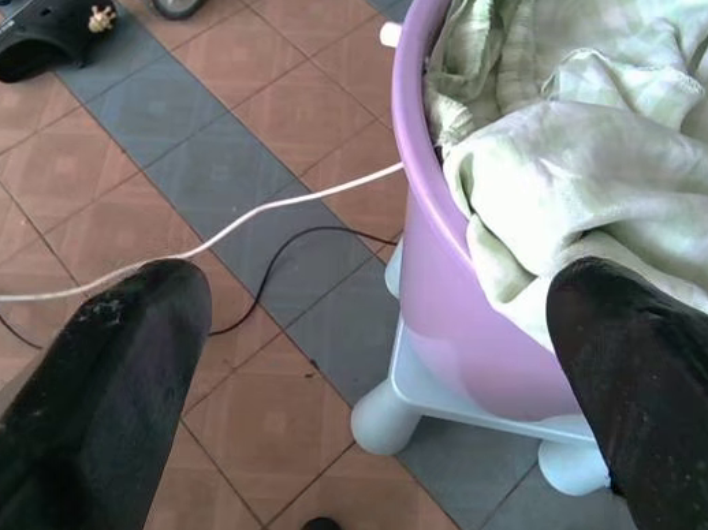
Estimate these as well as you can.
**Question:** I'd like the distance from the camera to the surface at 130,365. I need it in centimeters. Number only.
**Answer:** 6.8

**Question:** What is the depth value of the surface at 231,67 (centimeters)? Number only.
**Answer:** 102.1

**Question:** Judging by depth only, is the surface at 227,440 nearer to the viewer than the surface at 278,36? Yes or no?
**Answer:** yes

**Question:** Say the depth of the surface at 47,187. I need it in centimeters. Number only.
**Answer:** 93.6

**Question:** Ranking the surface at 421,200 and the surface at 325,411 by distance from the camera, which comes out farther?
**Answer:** surface at 325,411

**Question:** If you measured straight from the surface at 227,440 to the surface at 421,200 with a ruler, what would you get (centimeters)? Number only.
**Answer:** 65.2

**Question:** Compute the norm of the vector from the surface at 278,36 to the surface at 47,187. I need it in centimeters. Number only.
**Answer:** 50.1

